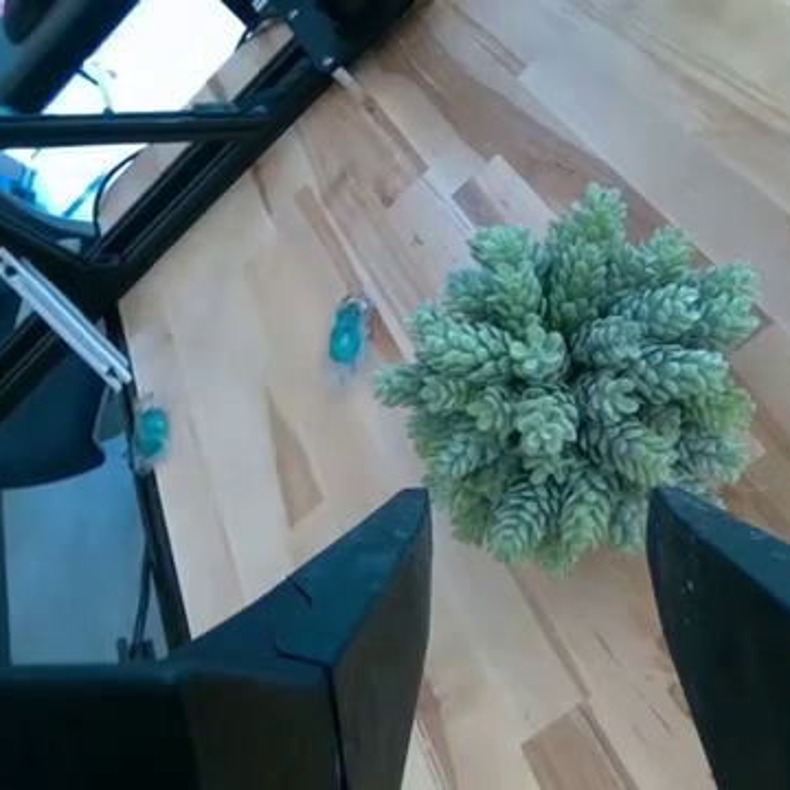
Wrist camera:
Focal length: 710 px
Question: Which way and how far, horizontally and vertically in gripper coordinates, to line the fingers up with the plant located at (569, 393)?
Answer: 0.020 metres to the right; 0.032 metres down

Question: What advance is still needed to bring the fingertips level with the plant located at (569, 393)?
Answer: 0.139 metres

